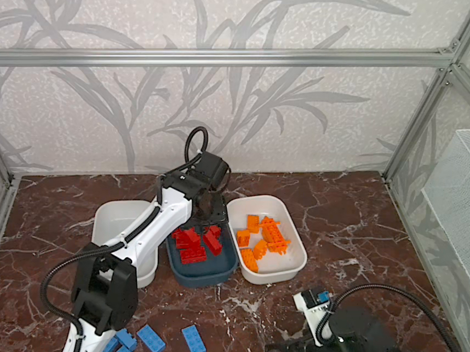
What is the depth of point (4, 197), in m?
1.233
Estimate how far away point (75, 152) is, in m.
1.219
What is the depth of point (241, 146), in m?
1.204
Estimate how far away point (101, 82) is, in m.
1.034
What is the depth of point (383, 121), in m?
1.133
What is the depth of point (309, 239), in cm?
108.6
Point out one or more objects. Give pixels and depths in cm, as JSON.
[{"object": "orange lego chassis plate", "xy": [273, 235], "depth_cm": 103.5}, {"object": "red brick right upside down", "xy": [190, 255], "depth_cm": 102.1}]
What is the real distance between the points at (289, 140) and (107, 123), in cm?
52.9
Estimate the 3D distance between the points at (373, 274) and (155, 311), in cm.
55.5
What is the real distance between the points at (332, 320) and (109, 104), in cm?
78.7
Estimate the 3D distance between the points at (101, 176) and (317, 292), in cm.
77.3
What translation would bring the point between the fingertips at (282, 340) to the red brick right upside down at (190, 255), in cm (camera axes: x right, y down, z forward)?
-16.8, -13.1, 26.3
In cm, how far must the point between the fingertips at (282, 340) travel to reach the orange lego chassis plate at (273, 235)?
33.4
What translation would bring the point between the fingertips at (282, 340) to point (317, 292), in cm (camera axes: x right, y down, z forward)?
3.5, -10.9, -8.8
